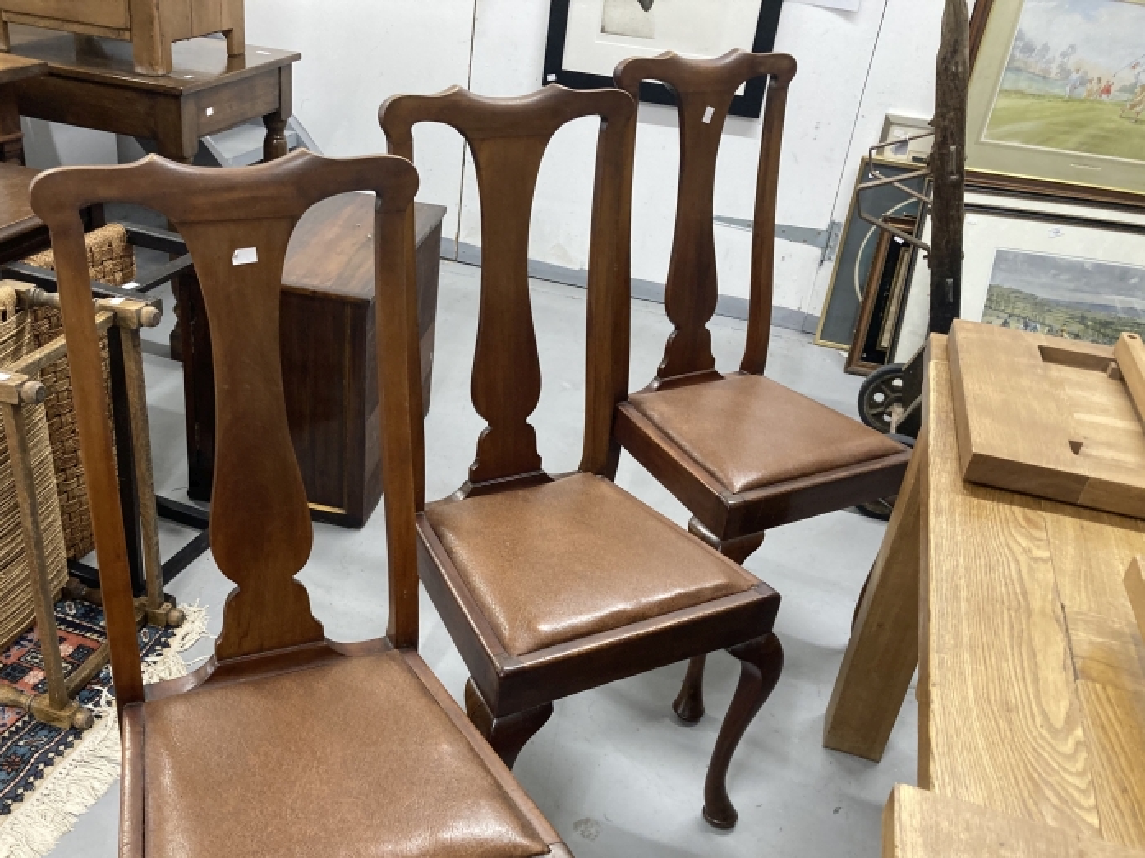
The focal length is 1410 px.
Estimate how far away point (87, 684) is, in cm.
224.9
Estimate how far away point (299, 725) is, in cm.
158.5
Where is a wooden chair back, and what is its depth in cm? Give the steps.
Pixel: (245, 383)
Endpoints: (235, 171), (265, 650)
Size in the image = √((265 − 235)² + (650 − 171)²) = 480 px
True size ≈ 53.0 cm
Distance from the camera = focal length × true size ÷ size in the image = 1410 × 53.0 ÷ 480 = 155.7 cm
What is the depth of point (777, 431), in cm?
219.3
